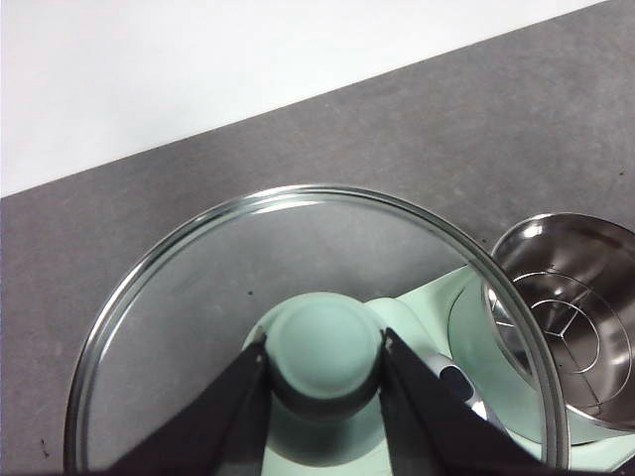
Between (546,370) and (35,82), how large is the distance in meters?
0.462

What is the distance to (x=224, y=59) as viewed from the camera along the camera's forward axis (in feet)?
1.604

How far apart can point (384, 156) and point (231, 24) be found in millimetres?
226

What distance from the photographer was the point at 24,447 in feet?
1.208

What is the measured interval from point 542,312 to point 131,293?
346 millimetres

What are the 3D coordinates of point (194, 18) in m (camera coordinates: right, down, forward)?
(-0.125, -0.213, 0.437)

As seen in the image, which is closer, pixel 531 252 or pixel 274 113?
pixel 531 252

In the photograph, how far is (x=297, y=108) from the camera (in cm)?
59.1

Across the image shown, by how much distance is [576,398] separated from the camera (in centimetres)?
35.5

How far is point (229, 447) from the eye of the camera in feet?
0.274

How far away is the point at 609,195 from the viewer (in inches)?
21.43

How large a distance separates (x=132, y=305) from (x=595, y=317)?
0.371 meters

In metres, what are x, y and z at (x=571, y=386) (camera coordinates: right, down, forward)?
(0.197, 0.118, 0.362)

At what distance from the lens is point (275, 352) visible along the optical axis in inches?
4.18

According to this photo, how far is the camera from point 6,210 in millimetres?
486

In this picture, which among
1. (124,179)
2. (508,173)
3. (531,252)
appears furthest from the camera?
(508,173)

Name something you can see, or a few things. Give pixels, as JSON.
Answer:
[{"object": "lid", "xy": [198, 297]}]

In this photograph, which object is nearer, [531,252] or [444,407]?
[444,407]
